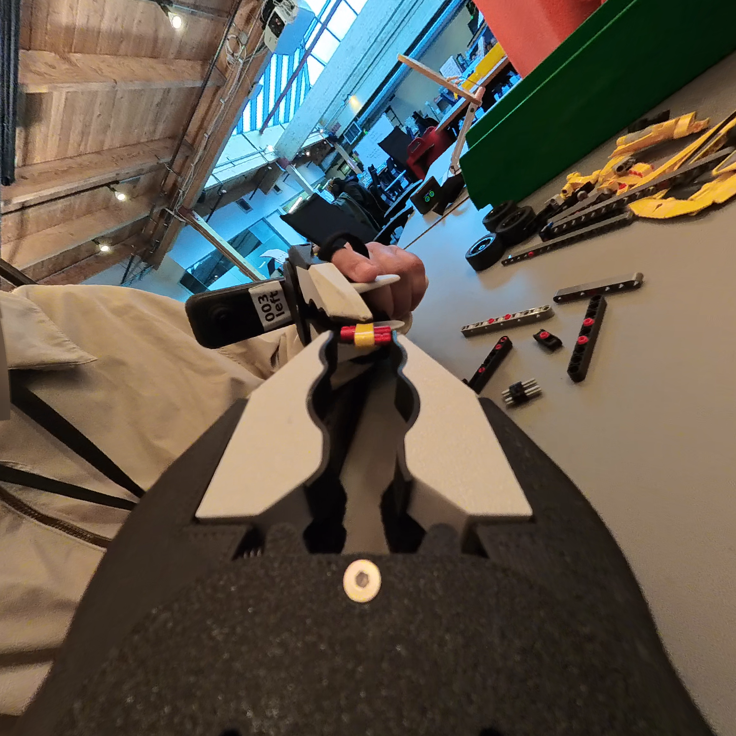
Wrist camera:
What's the depth of the grey beam at (508, 320) in this frame? No need to be exact.
Answer: 0.27 meters.
What's the straight distance from the grey table at (597, 478) over to the green wall at (597, 99)? No need to be exact.
Answer: 0.44 meters.
Depth check: which is nearer the camera, the yellow bush at (364, 334) or the green wall at (597, 99)?
Answer: The yellow bush.
Would the grey table at (597, 478) be farther from the viewpoint than pixel (60, 10)? Write 1 for yes and 0 for no.
Answer: 0
